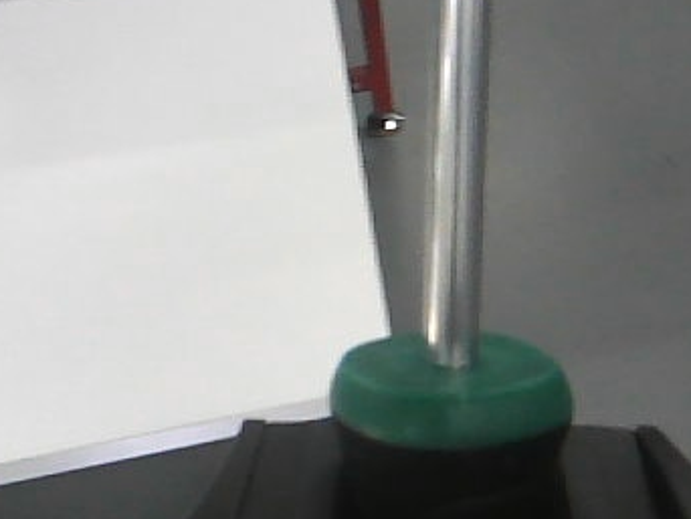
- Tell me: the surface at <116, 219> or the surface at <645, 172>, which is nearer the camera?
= surface at <116, 219>
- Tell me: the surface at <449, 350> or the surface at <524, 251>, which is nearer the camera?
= surface at <449, 350>
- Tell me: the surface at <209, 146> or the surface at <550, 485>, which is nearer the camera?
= surface at <550, 485>
